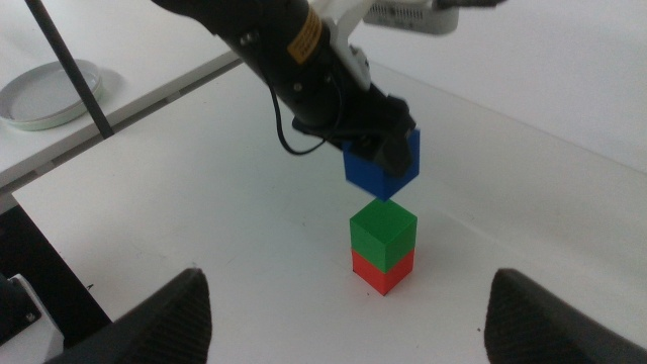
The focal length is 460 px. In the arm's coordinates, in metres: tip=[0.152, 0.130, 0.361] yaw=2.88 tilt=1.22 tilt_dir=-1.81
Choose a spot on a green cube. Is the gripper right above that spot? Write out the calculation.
Green cube: at (383, 230)
Where the gripper would land: below the image
Offset right in the image ≈ 0.038 m
Offset up in the image ≈ 0.245 m
Image right, in the arm's axes = (cos(yaw), sin(yaw)) = (cos(2.88), sin(2.88)) = (-0.966, 0.259)
Image up, in the arm's axes = (-sin(yaw), cos(yaw)) = (-0.259, -0.966)
Move = offset right × image right + offset up × image up = 0.038 × (-0.966, 0.259) + 0.245 × (-0.259, -0.966) = (-0.100, -0.227) m
Target = tip + move = (0.152, 0.130) + (-0.100, -0.227) = (0.052, -0.097) m
Distance to move = √((-0.100)² + (-0.227)²) = 0.248 m
Lined up (within 0.02 m)? 0.248 ≥ 0.02, so no
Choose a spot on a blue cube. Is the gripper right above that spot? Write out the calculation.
Blue cube: at (372, 180)
Where the gripper would land: below the image
Offset right in the image ≈ 0.026 m
Offset up in the image ≈ 0.232 m
Image right, in the arm's axes = (cos(yaw), sin(yaw)) = (cos(2.88), sin(2.88)) = (-0.966, 0.259)
Image up, in the arm's axes = (-sin(yaw), cos(yaw)) = (-0.259, -0.966)
Move = offset right × image right + offset up × image up = 0.026 × (-0.966, 0.259) + 0.232 × (-0.259, -0.966) = (-0.085, -0.217) m
Target = tip + move = (0.152, 0.130) + (-0.085, -0.217) = (0.067, -0.087) m
Distance to move = √((-0.085)² + (-0.217)²) = 0.233 m
Lined up (within 0.02 m)? 0.233 ≥ 0.02, so no
